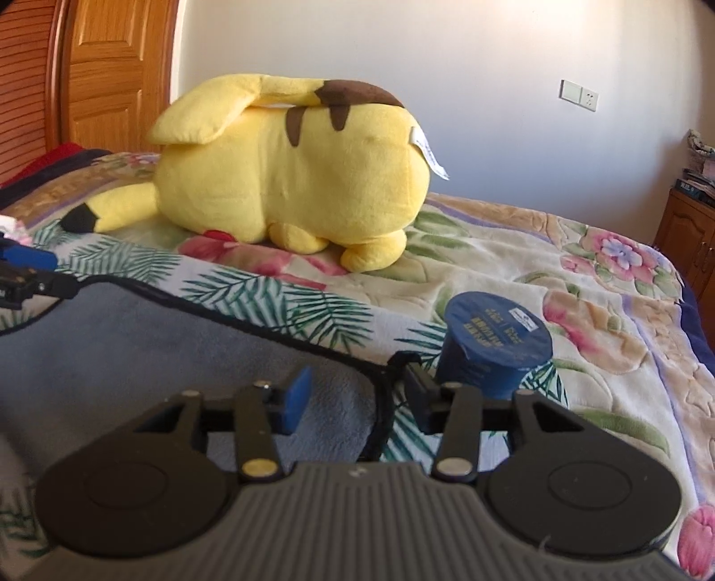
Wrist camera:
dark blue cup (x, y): [492, 347]
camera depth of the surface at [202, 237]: 16 inches
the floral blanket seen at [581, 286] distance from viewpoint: 16 inches
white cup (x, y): can't see any white cup
